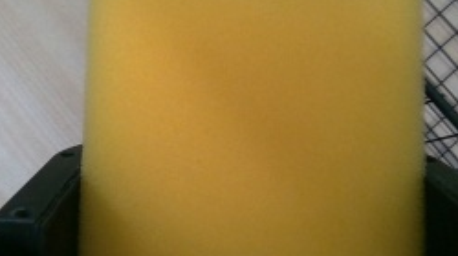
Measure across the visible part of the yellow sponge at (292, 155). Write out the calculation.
Physical size ≈ 6.5 cm
Endpoints: (85, 155), (424, 155)
Size in the image = 424 − 85 = 339 px
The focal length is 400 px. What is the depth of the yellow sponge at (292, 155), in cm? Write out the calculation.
Depth = focal length × physical size ÷ size in the image = 400 × 6.5 ÷ 339 = 7.7 cm
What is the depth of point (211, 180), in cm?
7.2
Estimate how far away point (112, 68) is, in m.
0.074
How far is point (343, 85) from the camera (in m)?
0.073
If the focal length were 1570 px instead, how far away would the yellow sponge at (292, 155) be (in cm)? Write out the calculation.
Depth = focal length × physical size ÷ size in the image = 1570 × 6.5 ÷ 339 = 30.1 cm
